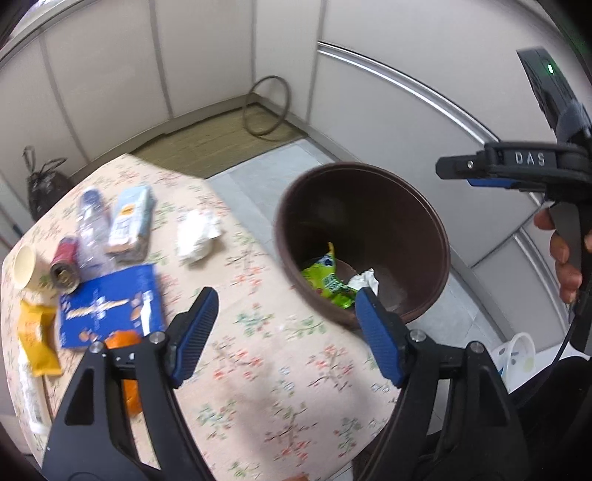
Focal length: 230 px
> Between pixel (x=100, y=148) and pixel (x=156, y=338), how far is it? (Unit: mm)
Approximately 959 mm.
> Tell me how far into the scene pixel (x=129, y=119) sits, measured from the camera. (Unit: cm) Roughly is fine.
About 64 cm from the camera.
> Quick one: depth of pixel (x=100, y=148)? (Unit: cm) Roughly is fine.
The depth is 63 cm.
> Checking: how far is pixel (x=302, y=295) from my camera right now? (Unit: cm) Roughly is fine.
About 25 cm.
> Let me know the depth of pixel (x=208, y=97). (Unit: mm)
I'd say 810 mm.
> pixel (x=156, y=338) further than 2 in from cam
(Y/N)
Y
